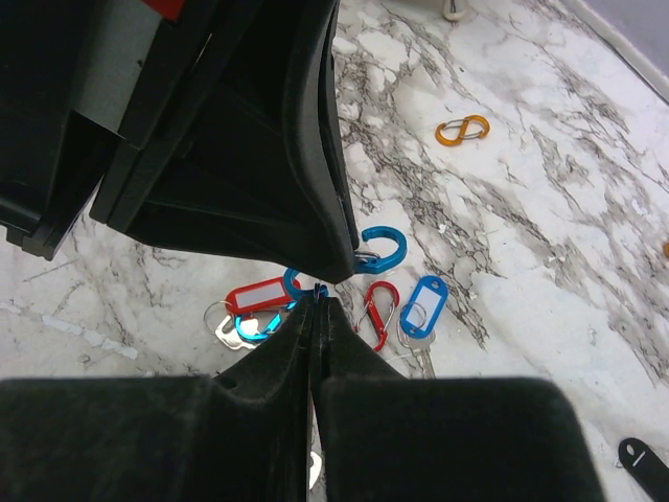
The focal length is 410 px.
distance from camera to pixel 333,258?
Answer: Around 14.5 centimetres.
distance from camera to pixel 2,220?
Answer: Around 8.8 centimetres.
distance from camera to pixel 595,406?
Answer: Around 26.3 centimetres.
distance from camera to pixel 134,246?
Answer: Around 27.3 centimetres.
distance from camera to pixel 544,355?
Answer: Around 27.4 centimetres.
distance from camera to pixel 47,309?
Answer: Around 24.8 centimetres.
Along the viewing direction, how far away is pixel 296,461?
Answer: Around 6.3 centimetres.
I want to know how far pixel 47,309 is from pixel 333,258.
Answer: Around 20.6 centimetres.
